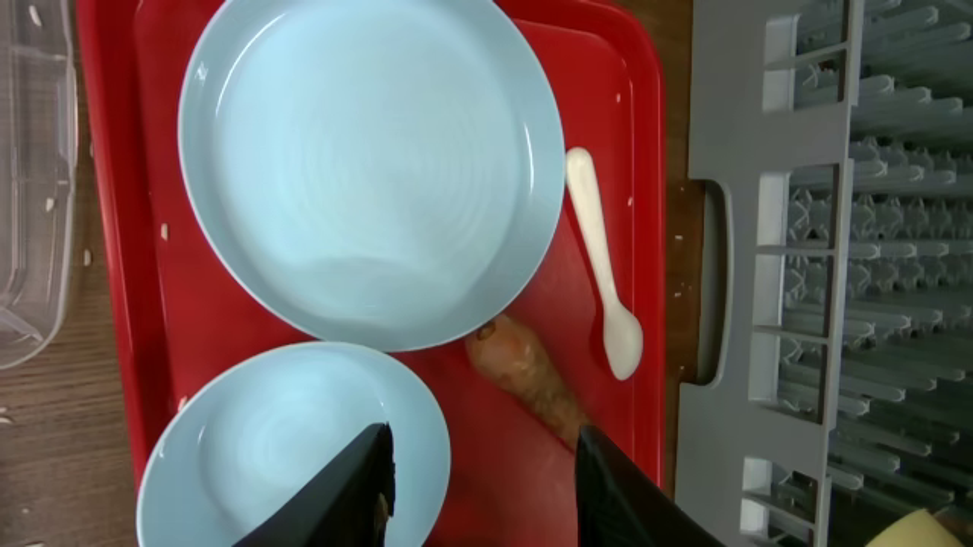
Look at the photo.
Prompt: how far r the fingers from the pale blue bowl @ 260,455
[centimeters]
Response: 18.0cm.

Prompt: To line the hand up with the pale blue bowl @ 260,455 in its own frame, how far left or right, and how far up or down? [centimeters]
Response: Left 10.6cm and down 10.6cm.

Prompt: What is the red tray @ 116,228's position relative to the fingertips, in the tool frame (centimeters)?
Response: Left 14.4cm, up 0.5cm and forward 10.8cm.

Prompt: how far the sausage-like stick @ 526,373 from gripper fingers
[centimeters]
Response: 16.6cm.

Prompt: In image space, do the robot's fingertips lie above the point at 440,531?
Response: Yes.

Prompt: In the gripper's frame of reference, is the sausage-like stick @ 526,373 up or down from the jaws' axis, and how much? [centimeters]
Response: Down 8.8cm.

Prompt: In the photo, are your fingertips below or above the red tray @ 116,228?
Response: Below.

